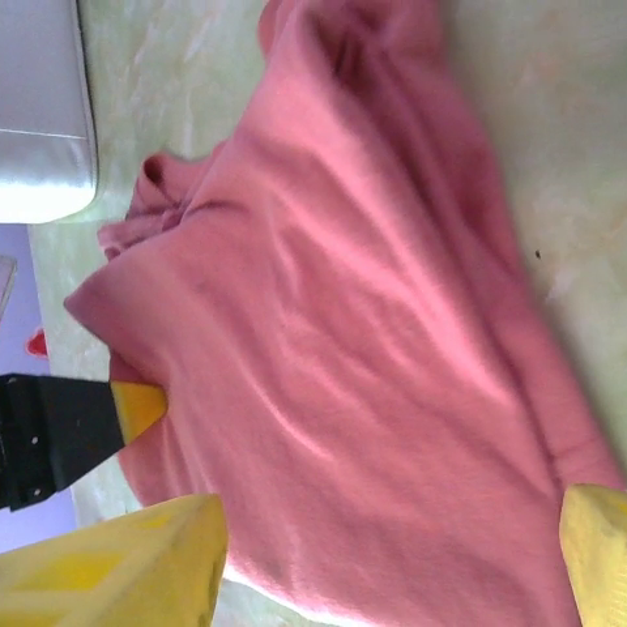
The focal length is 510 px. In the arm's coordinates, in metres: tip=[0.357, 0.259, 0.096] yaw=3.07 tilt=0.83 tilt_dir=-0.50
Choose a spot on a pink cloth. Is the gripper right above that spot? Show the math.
Pink cloth: pixel (318, 284)
Where the gripper would land: (577, 414)
Offset right in the picture ~ -0.102 m
Offset up in the picture ~ 0.036 m
Picture right, in the arm's axes = (cos(yaw), sin(yaw)) = (cos(3.07), sin(3.07)) = (-0.997, 0.072)
Picture up, in the arm's axes = (-sin(yaw), cos(yaw)) = (-0.072, -0.997)
Move = offset right * picture right + offset up * picture up = -0.102 * (-0.997, 0.072) + 0.036 * (-0.072, -0.997) = (0.099, -0.043) m
Goal = tip + move = (0.357, 0.259) + (0.099, -0.043) = (0.456, 0.216) m
Distance to move = sqrt(0.099**2 + (-0.043)**2) = 0.108 m
Lined up (within 0.02 m)? 0.108 >= 0.02, so no
